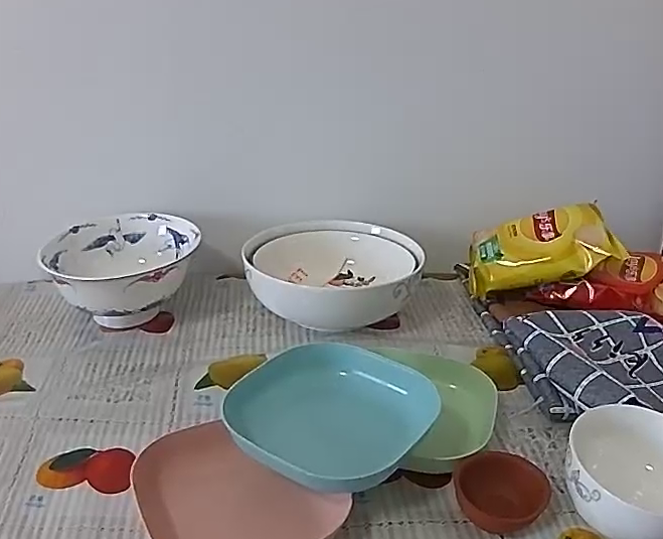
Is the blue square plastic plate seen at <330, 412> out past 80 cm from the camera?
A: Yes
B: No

B

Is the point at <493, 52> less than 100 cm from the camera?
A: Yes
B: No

A

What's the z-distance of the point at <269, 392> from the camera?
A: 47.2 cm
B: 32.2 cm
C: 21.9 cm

A

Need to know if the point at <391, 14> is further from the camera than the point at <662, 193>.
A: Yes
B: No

B

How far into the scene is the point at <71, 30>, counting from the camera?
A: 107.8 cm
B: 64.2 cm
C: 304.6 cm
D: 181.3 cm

B

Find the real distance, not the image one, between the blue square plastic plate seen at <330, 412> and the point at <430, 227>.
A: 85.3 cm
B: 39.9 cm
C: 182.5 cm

B

